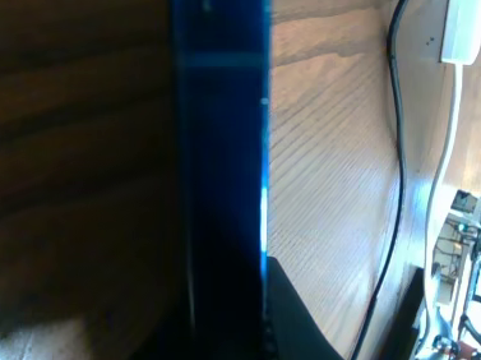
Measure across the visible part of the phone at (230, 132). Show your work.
Real span ≈ 1.2 cm
Edges: (180, 132), (268, 132)
Apparent span = 268 - 180 = 88 px
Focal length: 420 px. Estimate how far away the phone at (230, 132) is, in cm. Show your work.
Depth = focal length * real span / apparent span = 420 * 1.2 / 88 = 5.7 cm
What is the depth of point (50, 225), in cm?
8.1
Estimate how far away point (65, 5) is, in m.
0.074
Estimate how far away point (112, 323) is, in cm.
10.1
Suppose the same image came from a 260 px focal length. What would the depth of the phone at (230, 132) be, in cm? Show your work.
Depth = focal length * real span / apparent span = 260 * 1.2 / 88 = 3.5 cm
